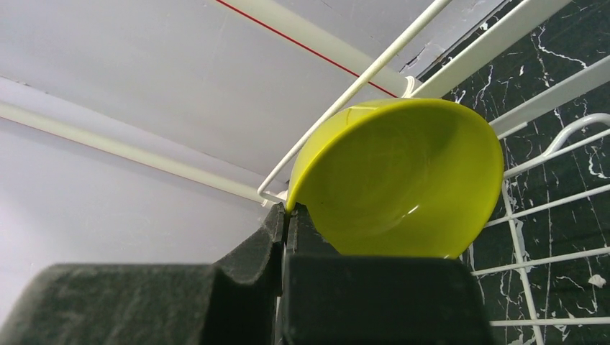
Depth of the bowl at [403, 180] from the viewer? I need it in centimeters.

18.3 cm

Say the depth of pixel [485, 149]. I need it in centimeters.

14.6 cm

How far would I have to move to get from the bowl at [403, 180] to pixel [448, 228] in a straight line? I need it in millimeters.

36 mm

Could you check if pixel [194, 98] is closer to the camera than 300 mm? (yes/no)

no

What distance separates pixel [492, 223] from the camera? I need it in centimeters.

20.9 cm

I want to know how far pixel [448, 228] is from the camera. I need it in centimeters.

17.2 cm

